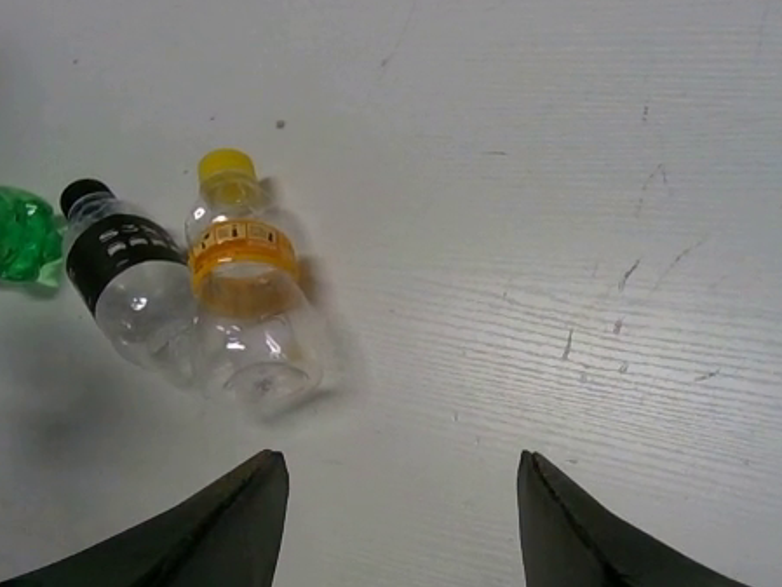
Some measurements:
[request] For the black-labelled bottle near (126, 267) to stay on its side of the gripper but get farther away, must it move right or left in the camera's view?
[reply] left
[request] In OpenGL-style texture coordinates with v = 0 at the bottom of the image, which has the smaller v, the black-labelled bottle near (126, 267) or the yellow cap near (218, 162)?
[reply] the black-labelled bottle
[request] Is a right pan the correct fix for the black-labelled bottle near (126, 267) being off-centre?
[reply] no
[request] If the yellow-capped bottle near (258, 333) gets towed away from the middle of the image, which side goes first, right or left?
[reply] left
